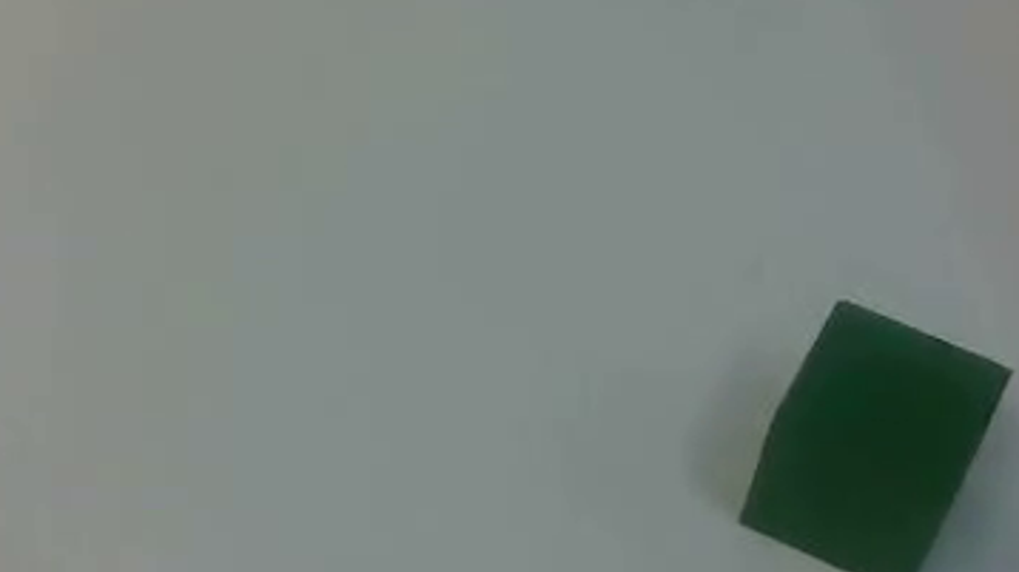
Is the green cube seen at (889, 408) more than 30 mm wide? Yes
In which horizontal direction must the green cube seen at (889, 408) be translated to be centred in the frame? Left
